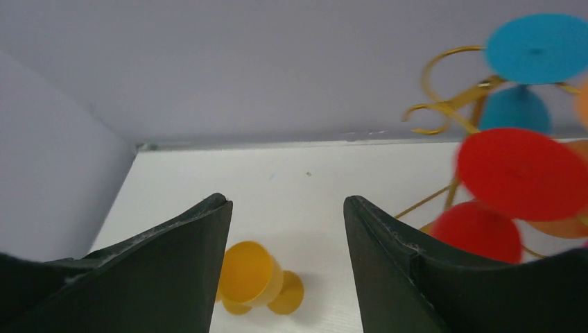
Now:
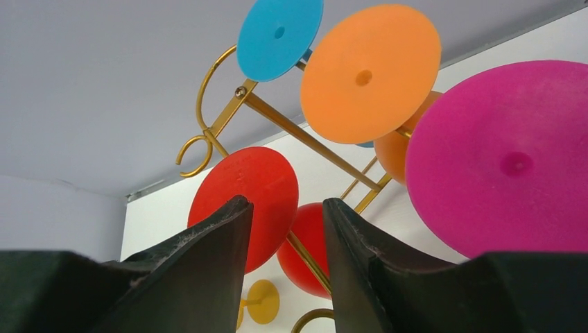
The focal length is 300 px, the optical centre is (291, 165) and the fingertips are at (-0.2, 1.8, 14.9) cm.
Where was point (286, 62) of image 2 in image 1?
[542, 77]
